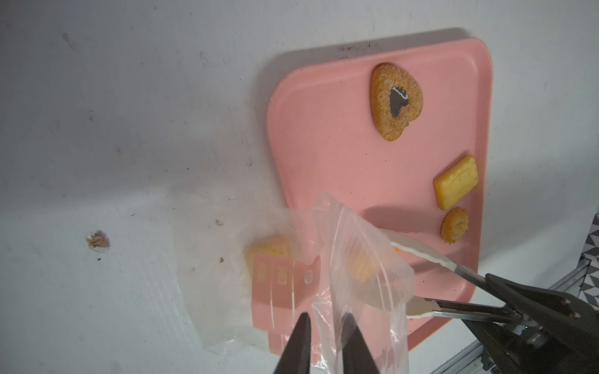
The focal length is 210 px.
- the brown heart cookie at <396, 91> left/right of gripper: right
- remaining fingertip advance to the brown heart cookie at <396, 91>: 4.8in
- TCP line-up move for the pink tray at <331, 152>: right by 0.5in and up by 1.7in
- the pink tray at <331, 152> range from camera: 6.6in
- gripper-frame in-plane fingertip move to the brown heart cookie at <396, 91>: right by 2.6in and up by 3.3in
